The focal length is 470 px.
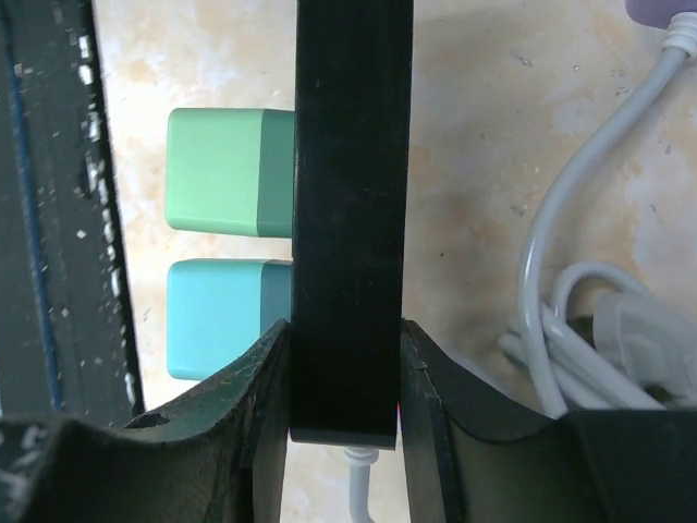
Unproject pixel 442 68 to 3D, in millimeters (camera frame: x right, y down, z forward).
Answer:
(41, -84, 203)

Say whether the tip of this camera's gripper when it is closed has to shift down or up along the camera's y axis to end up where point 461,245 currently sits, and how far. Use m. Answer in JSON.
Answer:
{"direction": "up", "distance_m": 0.028}

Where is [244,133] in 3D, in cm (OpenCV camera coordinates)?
(-3.2, -4.0, 14.8)

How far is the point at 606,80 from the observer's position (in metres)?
0.18

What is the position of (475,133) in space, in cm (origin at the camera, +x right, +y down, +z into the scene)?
(5.4, -5.4, 19.9)

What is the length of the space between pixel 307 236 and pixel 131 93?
0.20 meters

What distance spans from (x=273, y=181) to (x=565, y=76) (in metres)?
0.12

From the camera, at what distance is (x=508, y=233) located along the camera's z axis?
19.5cm

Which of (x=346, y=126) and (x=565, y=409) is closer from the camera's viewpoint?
(x=346, y=126)

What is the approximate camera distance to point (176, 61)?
258 millimetres

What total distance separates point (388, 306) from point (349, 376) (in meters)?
0.02

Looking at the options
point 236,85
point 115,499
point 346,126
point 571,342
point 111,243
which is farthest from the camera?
point 111,243

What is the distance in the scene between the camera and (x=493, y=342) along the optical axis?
0.656 ft

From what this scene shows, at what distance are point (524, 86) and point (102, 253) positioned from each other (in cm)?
24.8

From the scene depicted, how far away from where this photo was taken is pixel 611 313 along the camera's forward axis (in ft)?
0.51

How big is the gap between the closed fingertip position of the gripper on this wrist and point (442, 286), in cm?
7.2

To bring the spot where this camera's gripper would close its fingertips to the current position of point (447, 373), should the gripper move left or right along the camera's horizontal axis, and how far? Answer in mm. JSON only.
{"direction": "right", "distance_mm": 20}

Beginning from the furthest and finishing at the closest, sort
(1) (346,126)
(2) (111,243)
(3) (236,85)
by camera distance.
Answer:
(2) (111,243) → (3) (236,85) → (1) (346,126)

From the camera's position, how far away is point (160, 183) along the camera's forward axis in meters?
0.27

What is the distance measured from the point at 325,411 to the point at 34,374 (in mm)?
266

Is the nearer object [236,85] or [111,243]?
[236,85]

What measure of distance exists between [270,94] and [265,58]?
1.8 centimetres

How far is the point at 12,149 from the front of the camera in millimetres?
305

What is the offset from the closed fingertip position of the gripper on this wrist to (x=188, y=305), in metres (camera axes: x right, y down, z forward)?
(-0.052, -0.007, 0.004)

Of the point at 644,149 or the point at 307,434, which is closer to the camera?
the point at 307,434

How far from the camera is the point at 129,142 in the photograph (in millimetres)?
275

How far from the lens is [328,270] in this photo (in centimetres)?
12.7
